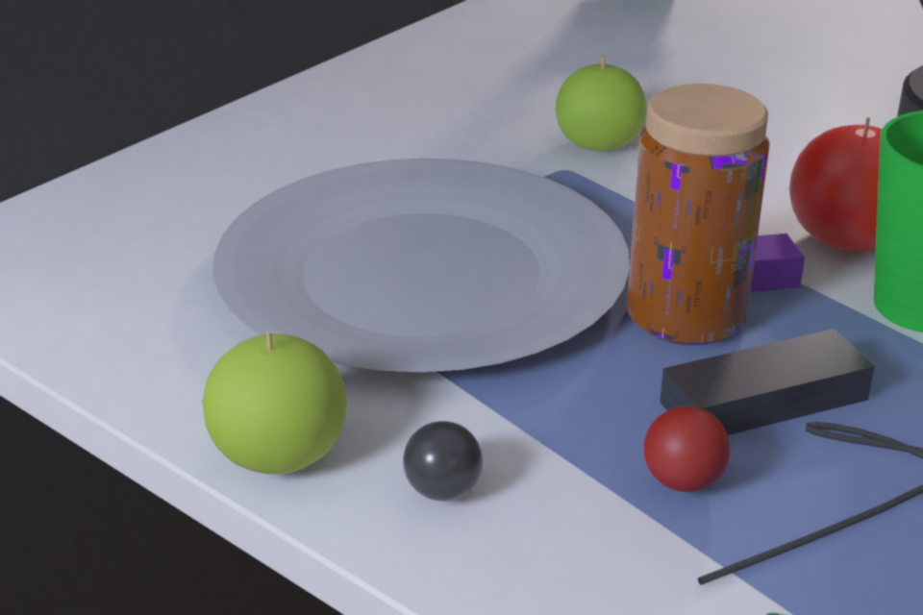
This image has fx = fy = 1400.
Tell me: the point at (x=738, y=78) or the block located at (x=777, y=263), which is nearer the camera? Answer: block located at (x=777, y=263)
Estimate the camera's range to the ball located at (x=442, y=460). I need it in cm. Just the number. Answer: 67.7
Is the gap between the camera and the point at (x=266, y=432) smaller than 34 centimetres? Reply YES or NO. Answer: NO
What is the distance between the block located at (x=777, y=263) and the jar located at (x=697, y=212), measured point to point (cm)? Just the number. Answer: 11.6
Looking at this photo, is the point at (x=624, y=227) farther from the camera than the point at (x=740, y=394)? Reply YES or NO. Answer: YES
Figure out whether the point at (x=424, y=159) or the point at (x=302, y=394) is nearer the camera. Answer: point at (x=302, y=394)
